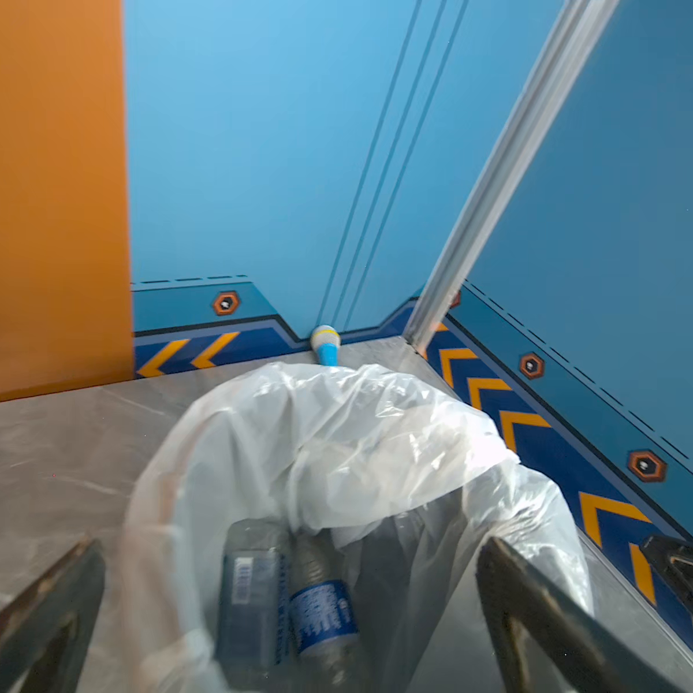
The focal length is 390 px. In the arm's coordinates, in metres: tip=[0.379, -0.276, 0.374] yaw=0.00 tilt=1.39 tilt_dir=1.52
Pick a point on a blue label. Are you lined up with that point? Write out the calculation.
Blue label: at (323, 617)
Spot straight below the gripper: below the picture
Error right in the picture ≈ 0.095 m
Error up in the picture ≈ 0.083 m
Picture right, in the arm's axes = (cos(yaw), sin(yaw)) = (cos(0.00), sin(0.00)) = (1.000, 0.000)
Picture up, in the arm's axes = (-sin(yaw), cos(yaw)) = (0.000, 1.000)
Move = error right · picture right + error up · picture up = 0.095 · (1.000, 0.000) + 0.083 · (0.000, 1.000) = (0.095, 0.083) m
New position = tip + move = (0.379, -0.276) + (0.095, 0.083) = (0.474, -0.193) m
Distance to move = √(0.095² + 0.083²) = 0.126 m
Lined up (within 0.02 m)? 0.126 ≥ 0.02, so no
